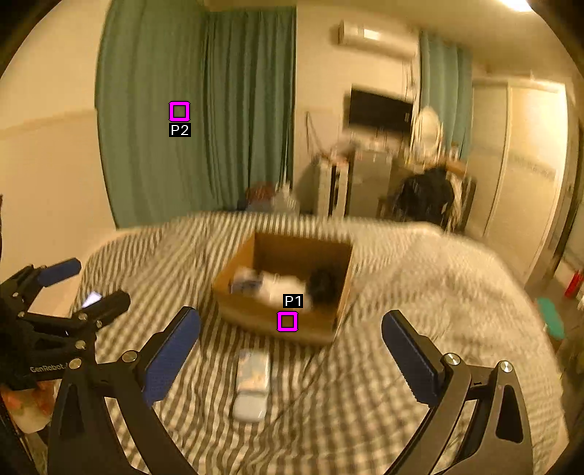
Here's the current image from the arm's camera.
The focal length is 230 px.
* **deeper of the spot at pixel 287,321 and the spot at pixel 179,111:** the spot at pixel 179,111
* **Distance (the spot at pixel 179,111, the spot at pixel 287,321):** 70.4 inches
